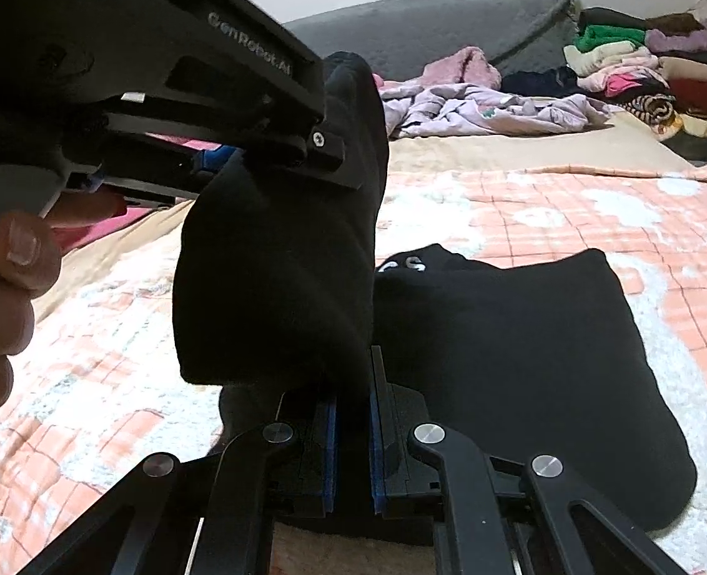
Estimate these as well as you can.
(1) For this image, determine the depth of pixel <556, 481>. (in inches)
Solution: 2.3 inches
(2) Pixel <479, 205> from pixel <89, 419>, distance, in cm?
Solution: 48.3 centimeters
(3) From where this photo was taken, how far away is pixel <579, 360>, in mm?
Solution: 198 millimeters
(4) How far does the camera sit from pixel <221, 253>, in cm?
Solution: 9.2 centimeters
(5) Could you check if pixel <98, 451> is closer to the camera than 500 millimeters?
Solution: Yes
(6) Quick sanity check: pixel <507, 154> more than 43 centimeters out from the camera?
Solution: Yes
